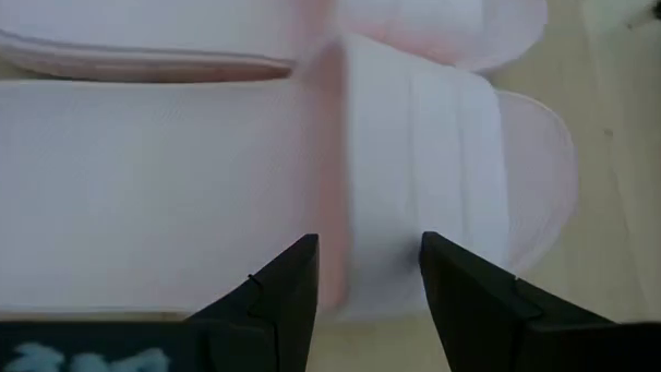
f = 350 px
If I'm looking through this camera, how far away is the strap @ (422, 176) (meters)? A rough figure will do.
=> Roughly 0.12 m from the viewpoint.
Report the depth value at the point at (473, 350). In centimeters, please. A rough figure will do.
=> 7 cm.
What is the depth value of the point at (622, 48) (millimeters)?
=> 228 mm from the camera.
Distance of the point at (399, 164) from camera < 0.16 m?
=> Yes.
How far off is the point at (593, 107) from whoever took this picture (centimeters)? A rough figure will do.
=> Looks like 21 cm.
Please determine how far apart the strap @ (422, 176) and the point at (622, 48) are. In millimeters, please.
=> My estimate is 214 mm.
